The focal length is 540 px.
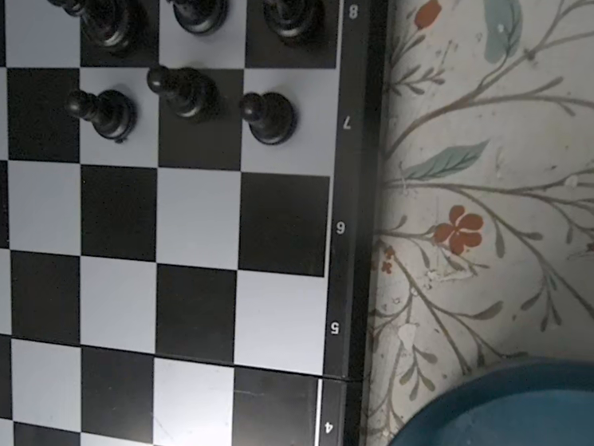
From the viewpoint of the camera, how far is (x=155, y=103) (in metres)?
0.201

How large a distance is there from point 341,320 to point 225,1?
0.349ft

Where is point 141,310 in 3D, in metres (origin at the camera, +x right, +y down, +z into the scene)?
(-0.057, 0.032, 0.202)

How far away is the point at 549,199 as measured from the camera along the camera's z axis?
0.572 ft

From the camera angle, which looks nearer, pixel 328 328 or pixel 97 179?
pixel 328 328

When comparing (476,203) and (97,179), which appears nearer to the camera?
(476,203)

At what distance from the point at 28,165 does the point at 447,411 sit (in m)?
0.177

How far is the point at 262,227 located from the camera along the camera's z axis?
188 mm

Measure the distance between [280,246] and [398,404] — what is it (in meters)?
0.069

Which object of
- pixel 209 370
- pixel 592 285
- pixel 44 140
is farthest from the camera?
pixel 44 140

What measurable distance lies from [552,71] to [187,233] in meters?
0.133

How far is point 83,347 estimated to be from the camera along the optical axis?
209mm

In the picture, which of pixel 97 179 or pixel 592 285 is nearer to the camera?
pixel 592 285

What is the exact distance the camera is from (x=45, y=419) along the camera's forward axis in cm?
21.4

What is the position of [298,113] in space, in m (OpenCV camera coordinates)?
(0.001, -0.032, 0.185)

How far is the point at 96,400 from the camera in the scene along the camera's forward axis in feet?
0.679

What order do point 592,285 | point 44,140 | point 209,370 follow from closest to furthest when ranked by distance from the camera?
point 592,285 → point 209,370 → point 44,140

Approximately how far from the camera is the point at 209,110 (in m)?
0.194

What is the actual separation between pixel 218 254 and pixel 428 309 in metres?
0.077

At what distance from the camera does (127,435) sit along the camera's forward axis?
0.203m

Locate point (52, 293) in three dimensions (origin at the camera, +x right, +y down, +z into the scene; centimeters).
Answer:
(-9.3, 2.7, 21.3)

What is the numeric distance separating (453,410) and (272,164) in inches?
3.95

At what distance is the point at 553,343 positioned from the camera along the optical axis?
0.172m
